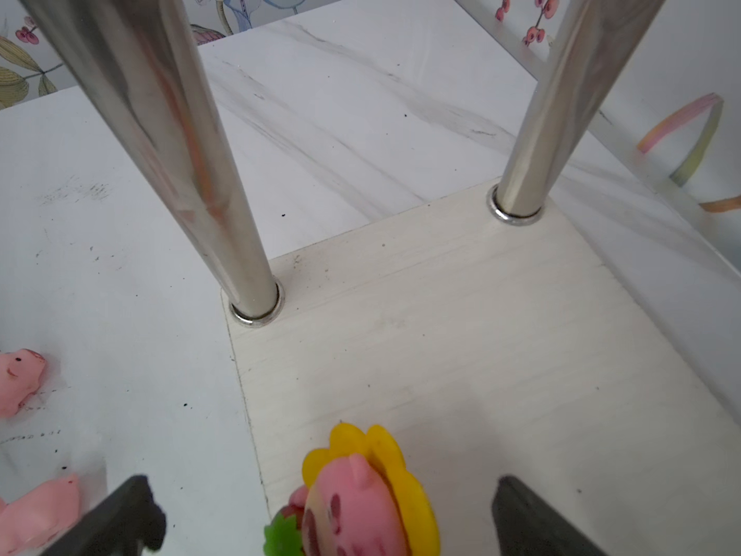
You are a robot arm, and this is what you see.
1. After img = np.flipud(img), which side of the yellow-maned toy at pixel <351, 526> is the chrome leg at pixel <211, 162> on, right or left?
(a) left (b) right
a
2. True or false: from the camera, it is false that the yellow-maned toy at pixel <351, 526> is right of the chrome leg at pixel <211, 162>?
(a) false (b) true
a
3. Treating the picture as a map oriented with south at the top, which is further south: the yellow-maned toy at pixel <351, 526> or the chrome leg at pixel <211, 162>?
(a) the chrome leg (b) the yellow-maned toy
a
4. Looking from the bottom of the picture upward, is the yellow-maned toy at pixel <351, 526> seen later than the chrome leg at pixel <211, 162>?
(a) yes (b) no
b
